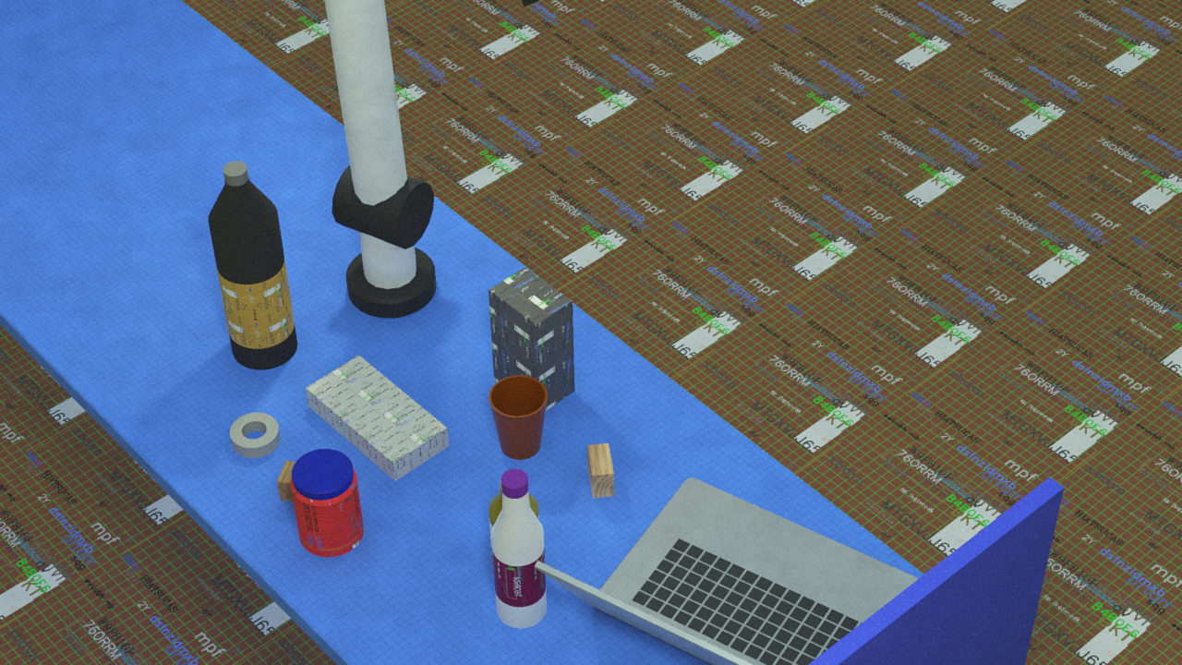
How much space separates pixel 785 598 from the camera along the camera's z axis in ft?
8.106

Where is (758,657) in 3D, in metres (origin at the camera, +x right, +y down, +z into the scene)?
(0.194, 0.376, 2.411)

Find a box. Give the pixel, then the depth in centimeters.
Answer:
[377, 417], 266.0 centimeters

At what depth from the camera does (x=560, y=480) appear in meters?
2.627

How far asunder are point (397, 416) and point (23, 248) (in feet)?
2.192

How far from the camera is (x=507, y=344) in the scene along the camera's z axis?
2.677m

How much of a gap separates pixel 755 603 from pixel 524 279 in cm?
51.4

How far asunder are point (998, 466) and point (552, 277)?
3.057ft

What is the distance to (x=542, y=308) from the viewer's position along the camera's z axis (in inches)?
102.95

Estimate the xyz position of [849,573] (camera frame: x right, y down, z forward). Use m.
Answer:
(0.310, 0.289, 2.499)

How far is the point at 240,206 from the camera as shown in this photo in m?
2.600

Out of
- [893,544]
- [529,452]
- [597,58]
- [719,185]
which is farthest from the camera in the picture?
[597,58]

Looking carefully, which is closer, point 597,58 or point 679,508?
point 679,508

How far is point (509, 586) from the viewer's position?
7.900 feet

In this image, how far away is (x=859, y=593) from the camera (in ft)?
8.126

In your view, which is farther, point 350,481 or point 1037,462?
point 1037,462

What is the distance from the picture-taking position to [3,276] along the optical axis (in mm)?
2912

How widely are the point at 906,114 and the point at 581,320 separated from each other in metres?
1.723

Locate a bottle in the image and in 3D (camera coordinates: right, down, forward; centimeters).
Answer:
(518, 556), at (-8.2, 25.5, 236.8)
